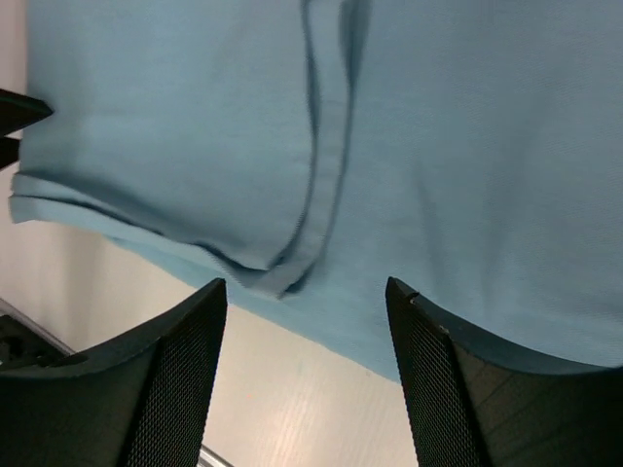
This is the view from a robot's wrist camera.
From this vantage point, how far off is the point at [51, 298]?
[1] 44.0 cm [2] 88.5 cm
[1] 44.0 cm
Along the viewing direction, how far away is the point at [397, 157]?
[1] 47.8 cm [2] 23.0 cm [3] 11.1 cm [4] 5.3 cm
[2] 23.0 cm
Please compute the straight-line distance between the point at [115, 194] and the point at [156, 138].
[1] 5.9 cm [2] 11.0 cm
[1] 5.9 cm
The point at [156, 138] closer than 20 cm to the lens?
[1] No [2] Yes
[1] No
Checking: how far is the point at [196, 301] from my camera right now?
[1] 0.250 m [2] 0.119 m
[2] 0.119 m
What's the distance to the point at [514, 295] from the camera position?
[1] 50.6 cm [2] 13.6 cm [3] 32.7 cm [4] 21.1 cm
[4] 21.1 cm
